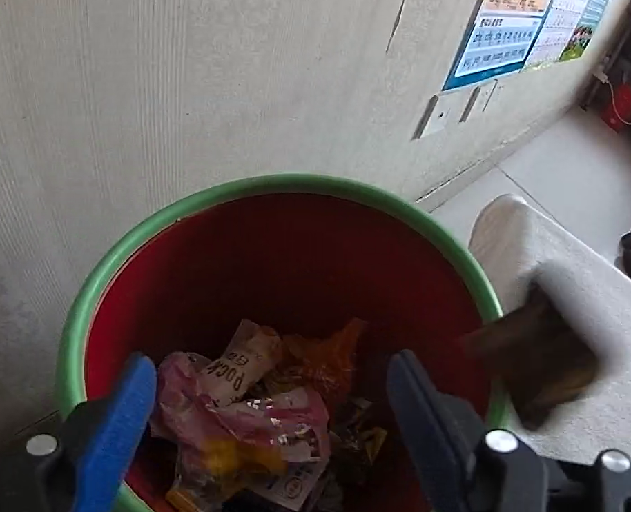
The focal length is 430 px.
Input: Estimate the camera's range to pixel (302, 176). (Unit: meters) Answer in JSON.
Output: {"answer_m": 0.281}
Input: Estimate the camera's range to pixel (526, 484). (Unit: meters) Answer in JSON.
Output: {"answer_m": 0.061}
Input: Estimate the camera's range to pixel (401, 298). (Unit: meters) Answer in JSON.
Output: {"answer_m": 0.305}
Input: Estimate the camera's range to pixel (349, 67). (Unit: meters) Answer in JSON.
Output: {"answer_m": 0.421}
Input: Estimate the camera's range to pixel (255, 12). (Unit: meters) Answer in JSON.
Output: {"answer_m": 0.286}
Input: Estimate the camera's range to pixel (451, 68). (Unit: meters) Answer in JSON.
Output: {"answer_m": 0.591}
